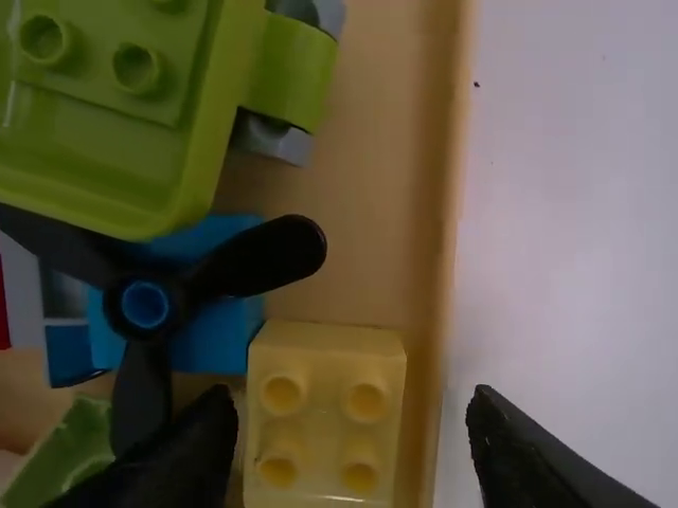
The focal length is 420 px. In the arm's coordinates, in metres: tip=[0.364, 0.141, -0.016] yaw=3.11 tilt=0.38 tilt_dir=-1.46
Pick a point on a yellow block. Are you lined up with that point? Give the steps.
Yellow block: at (325, 414)
Where the gripper would land: (350, 407)
Gap right in the picture ≈ -0.004 m
Gap up in the picture ≈ 0.004 m
Picture right, in the arm's axes = (cos(yaw), sin(yaw)) = (cos(3.11), sin(3.11)) = (-1.000, 0.032)
Picture up, in the arm's axes = (-sin(yaw), cos(yaw)) = (-0.032, -1.000)
Move = gap right × picture right + gap up × picture up = -0.004 × (-1.000, 0.032) + 0.004 × (-0.032, -1.000) = (0.004, -0.004) m
New position = tip + move = (0.364, 0.141) + (0.004, -0.004) = (0.368, 0.137) m
Length of the move = √(0.004² + (-0.004)²) = 0.006 m
Lined up (within 0.02 m)? 0.006 < 0.02, so yes
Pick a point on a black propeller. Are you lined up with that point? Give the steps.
Black propeller: at (255, 257)
Where the gripper would land: (350, 407)
Gap right in the picture ≈ -0.016 m
Gap up in the picture ≈ 0.036 m
Picture right, in the arm's axes = (cos(yaw), sin(yaw)) = (cos(3.11), sin(3.11)) = (-1.000, 0.032)
Picture up, in the arm's axes = (-sin(yaw), cos(yaw)) = (-0.032, -1.000)
Move = gap right × picture right + gap up × picture up = -0.016 × (-1.000, 0.032) + 0.036 × (-0.032, -1.000) = (0.015, -0.037) m
New position = tip + move = (0.364, 0.141) + (0.015, -0.037) = (0.379, 0.104) m
Length of the move = √(0.015² + (-0.037)²) = 0.040 m
Lined up (within 0.02 m)? 0.040 ≥ 0.02, so no
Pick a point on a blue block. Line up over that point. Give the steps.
Blue block: at (217, 337)
Where the gripper would land: (350, 407)
Gap right in the picture ≈ -0.026 m
Gap up in the picture ≈ 0.019 m
Picture right, in the arm's axes = (cos(yaw), sin(yaw)) = (cos(3.11), sin(3.11)) = (-1.000, 0.032)
Picture up, in the arm's axes = (-sin(yaw), cos(yaw)) = (-0.032, -1.000)
Move = gap right × picture right + gap up × picture up = -0.026 × (-1.000, 0.032) + 0.019 × (-0.032, -1.000) = (0.025, -0.020) m
New position = tip + move = (0.364, 0.141) + (0.025, -0.020) = (0.389, 0.121) m
Length of the move = √(0.025² + (-0.020)²) = 0.032 m
Already lined up (within 0.02 m)? 0.032 ≥ 0.02, so no
